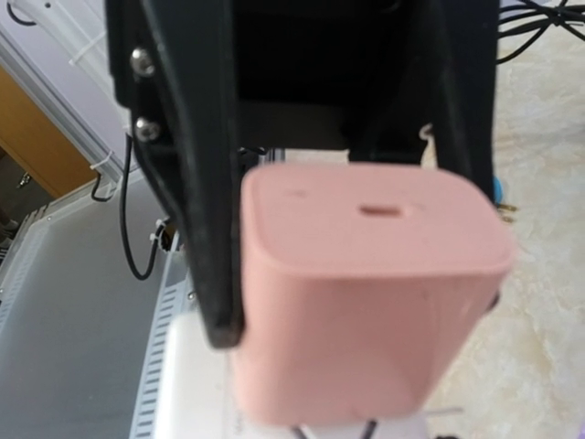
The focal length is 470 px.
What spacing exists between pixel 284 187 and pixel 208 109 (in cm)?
1.8

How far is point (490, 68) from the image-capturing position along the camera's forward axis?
0.091 metres

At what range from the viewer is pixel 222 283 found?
0.070 meters

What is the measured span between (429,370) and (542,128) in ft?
1.356

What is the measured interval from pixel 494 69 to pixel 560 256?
28.3 centimetres

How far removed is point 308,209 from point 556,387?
278 mm

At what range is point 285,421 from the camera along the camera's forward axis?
0.080m

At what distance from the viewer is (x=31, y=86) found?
0.659 meters

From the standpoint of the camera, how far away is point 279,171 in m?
0.075

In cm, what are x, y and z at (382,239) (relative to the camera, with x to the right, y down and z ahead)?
(1.3, 0.3, 6.3)

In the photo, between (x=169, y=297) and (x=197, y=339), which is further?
(x=169, y=297)

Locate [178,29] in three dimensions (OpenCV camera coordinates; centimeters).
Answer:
(-1.9, -3.3, 7.6)

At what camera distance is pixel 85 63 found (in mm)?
403

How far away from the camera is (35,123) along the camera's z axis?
1.487 metres

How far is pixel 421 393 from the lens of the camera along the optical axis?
0.079 meters

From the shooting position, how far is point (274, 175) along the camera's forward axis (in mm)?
74

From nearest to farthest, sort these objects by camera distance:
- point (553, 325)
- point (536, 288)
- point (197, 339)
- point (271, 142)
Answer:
point (197, 339) → point (271, 142) → point (553, 325) → point (536, 288)

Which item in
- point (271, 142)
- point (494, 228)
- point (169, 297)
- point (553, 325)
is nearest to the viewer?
point (494, 228)

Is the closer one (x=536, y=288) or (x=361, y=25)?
(x=361, y=25)

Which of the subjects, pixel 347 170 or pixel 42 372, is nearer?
pixel 347 170

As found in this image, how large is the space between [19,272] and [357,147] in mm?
804

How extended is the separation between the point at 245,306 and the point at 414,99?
0.068 m

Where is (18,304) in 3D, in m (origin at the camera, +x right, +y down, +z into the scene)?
(-0.432, 0.135, 0.680)
